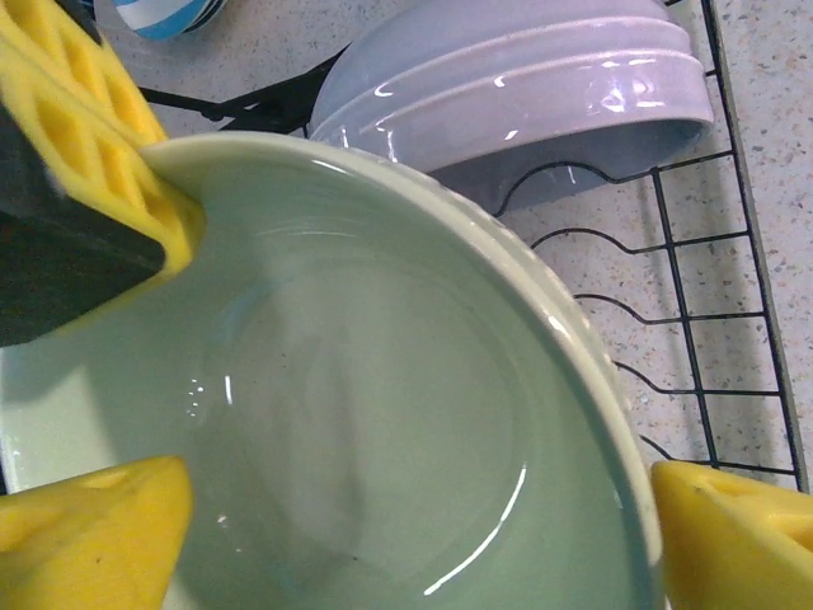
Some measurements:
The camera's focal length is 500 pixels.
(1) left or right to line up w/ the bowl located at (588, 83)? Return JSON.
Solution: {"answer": "right"}
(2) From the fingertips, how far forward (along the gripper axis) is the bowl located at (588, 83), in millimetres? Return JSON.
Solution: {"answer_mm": 73}
